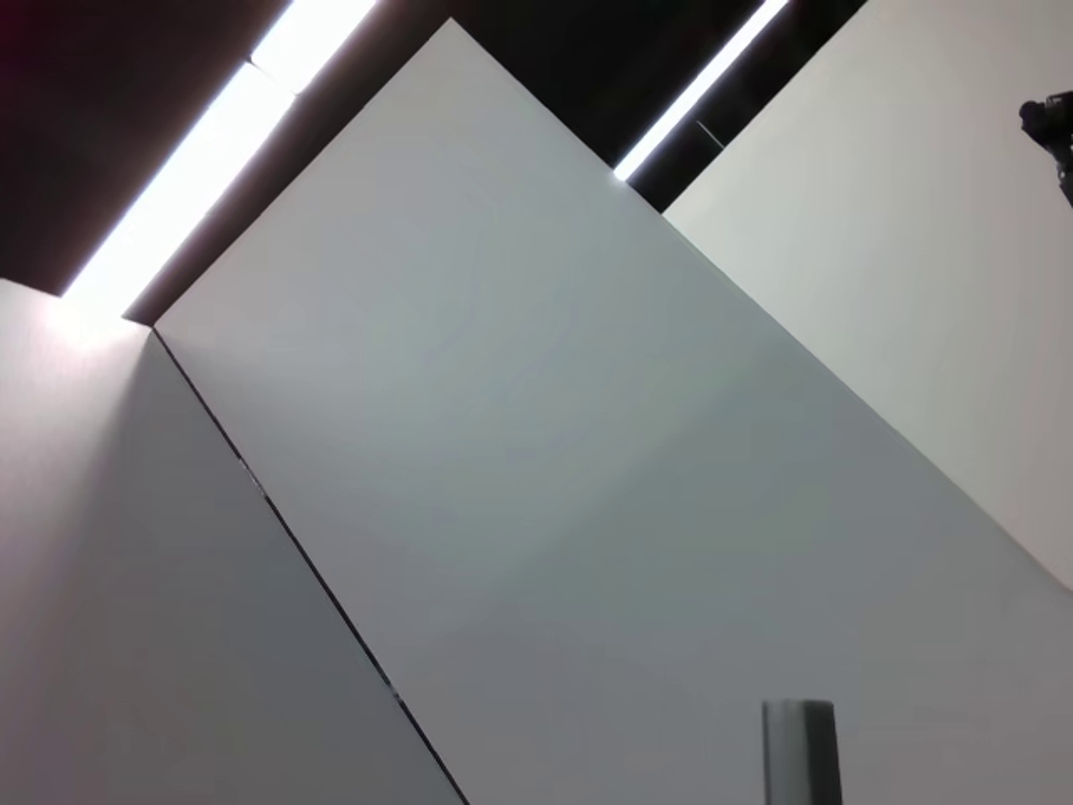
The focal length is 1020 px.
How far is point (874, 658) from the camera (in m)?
0.66
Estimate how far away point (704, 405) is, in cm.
74.8
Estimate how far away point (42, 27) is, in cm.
269.0
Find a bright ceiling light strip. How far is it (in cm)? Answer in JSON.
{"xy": [237, 124], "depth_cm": 314.9}
